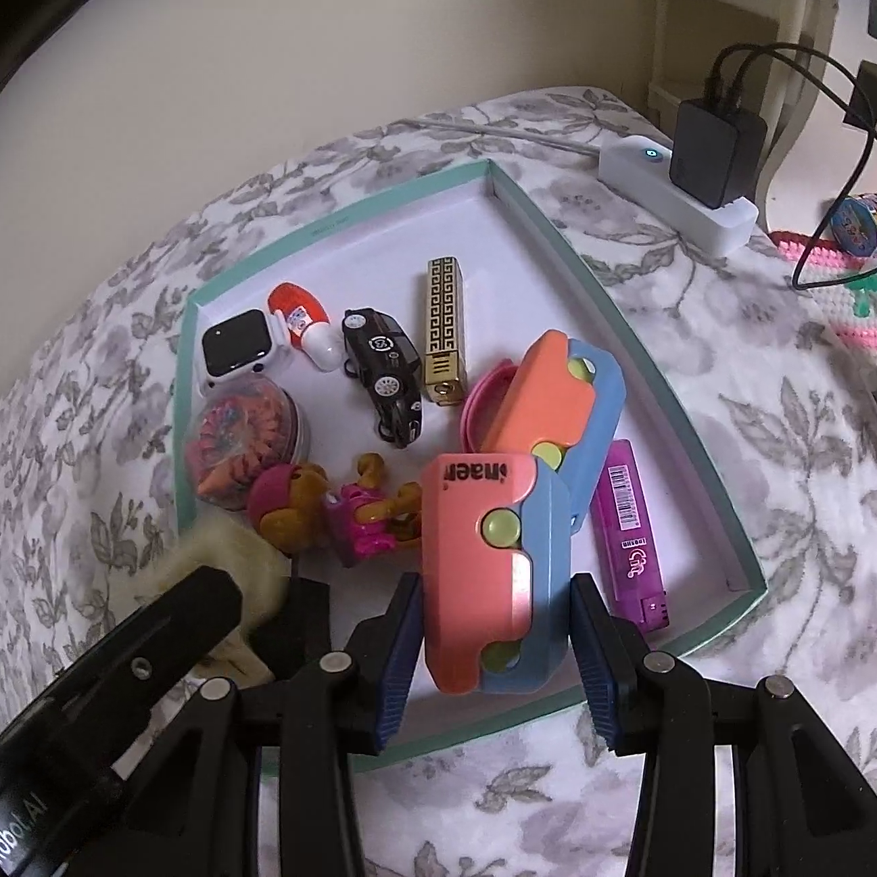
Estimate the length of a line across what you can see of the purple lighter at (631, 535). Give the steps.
Physical size ≈ 2.2 cm
Opposite edges: (598, 544), (652, 531)
Size in the image = √((652 - 598)² + (544 - 531)²) = 56 px
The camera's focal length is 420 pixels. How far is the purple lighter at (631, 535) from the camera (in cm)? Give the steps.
Depth = focal length × physical size / size in the image = 420 × 2.2 / 56 = 16.5 cm
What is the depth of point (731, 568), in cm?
14.9
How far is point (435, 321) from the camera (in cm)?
18.6
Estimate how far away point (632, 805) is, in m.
0.131
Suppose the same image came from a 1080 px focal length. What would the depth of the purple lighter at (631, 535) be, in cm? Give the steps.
Depth = focal length × physical size / size in the image = 1080 × 2.2 / 56 = 42.4 cm
